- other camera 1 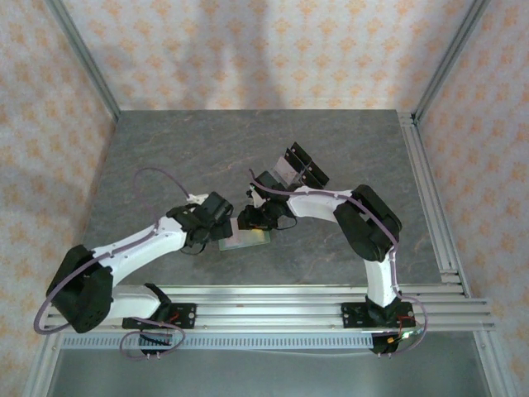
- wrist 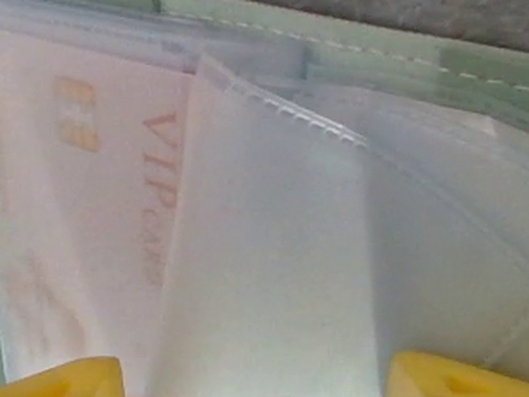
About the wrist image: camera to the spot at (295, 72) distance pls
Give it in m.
It's 0.088 meters away.
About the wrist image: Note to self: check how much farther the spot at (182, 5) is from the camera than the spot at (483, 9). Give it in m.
Just about 0.024 meters.
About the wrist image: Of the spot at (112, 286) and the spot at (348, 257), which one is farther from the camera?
The spot at (112, 286) is more distant.
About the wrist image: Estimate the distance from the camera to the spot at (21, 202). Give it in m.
I'd estimate 0.122 meters.
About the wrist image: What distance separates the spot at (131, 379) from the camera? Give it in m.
The depth is 0.124 meters.
